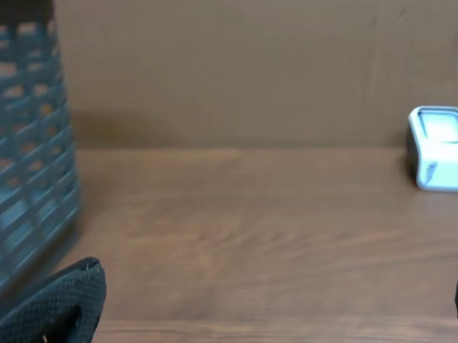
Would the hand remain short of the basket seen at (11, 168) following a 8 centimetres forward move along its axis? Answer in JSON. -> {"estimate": true}
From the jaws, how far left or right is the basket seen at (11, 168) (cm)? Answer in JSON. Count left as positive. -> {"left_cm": 21.6}
